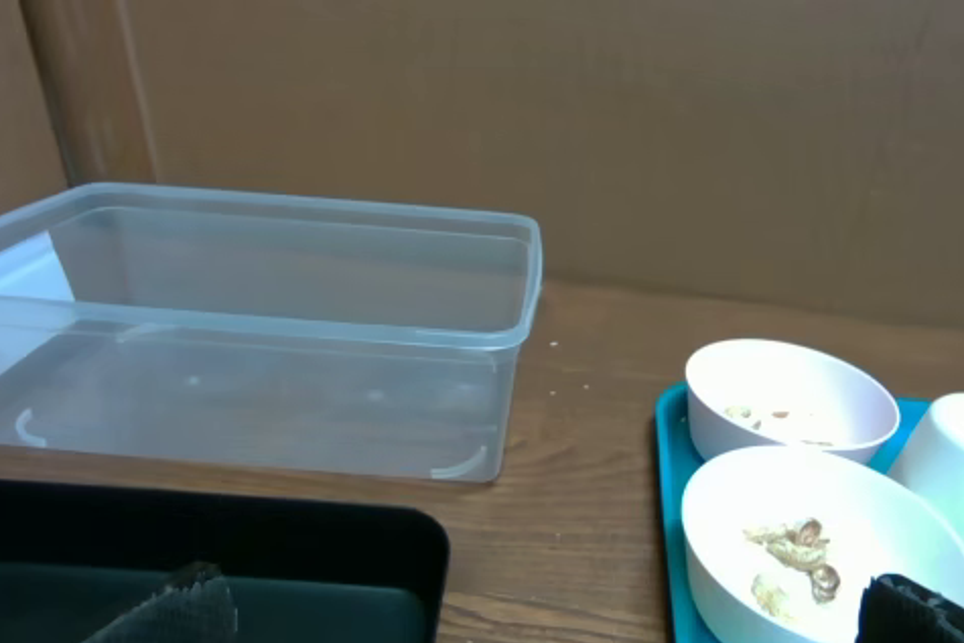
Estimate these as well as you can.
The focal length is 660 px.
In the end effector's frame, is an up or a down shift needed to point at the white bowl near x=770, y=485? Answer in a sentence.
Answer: For pointing at the white bowl near x=770, y=485, the required vertical shift in the gripper frame is down.
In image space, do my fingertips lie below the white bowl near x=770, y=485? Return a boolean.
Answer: True.
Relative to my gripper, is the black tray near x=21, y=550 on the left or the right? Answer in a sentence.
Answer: Measured against the claw, the black tray near x=21, y=550 lies left.
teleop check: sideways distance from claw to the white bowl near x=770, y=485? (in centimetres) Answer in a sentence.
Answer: Taken left-right from the claw, the white bowl near x=770, y=485 is located 10.8 centimetres right.
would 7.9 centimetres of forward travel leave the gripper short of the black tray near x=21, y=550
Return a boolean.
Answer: True
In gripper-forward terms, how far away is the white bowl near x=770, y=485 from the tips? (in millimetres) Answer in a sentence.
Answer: The remaining forward travel before the fingers are even with the white bowl near x=770, y=485 is 191 millimetres.
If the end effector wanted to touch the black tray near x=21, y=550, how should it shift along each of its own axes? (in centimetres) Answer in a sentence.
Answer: Using the gripper's own axes, the move from the fingertips to the black tray near x=21, y=550 is 23.4 centimetres left, 12.9 centimetres down and 15.3 centimetres forward.
